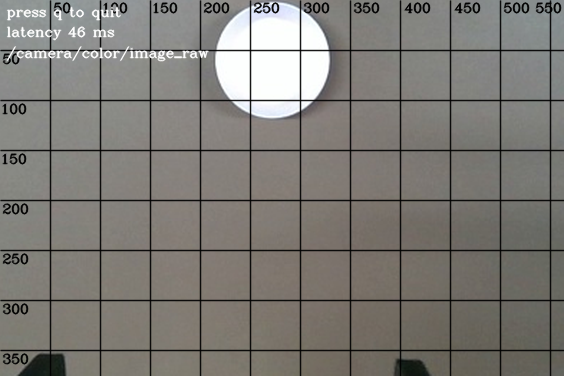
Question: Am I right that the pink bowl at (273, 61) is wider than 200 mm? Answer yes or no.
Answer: No

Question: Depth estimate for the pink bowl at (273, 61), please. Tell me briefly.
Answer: The camera is 623 mm from the pink bowl at (273, 61).

